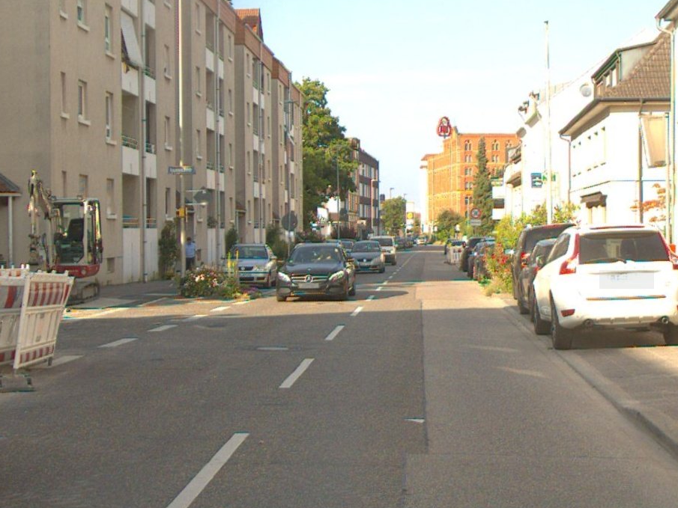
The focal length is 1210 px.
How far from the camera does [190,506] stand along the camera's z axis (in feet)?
23.0

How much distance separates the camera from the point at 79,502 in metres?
7.04

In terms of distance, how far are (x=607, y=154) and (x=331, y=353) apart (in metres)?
36.9

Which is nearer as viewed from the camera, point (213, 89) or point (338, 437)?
point (338, 437)

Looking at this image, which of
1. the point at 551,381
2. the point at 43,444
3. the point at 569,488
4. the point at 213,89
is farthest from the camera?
the point at 213,89

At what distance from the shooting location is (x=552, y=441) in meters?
9.08

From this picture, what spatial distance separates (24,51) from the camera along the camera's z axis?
112 feet

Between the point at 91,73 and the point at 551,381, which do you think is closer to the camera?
the point at 551,381

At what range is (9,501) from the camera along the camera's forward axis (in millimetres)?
7080

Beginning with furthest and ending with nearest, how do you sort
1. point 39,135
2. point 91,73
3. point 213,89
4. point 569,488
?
point 213,89, point 91,73, point 39,135, point 569,488

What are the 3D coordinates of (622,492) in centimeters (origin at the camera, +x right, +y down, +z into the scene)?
(173, 139, 734)

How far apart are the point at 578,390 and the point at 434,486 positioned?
17.4ft

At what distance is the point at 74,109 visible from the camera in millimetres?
36446

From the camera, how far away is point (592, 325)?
653 inches

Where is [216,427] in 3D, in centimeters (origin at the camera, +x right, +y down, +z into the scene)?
(-98, 133, 975)

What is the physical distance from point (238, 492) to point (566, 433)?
134 inches

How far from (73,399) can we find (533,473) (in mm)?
5454

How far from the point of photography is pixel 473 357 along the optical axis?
51.9 feet

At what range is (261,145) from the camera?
7794 cm

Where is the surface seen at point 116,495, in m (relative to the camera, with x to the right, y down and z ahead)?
(-1.32, 1.37, 7.27)

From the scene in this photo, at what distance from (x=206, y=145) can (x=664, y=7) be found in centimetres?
3075

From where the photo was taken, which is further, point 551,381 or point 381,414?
point 551,381

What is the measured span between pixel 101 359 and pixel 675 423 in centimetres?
838
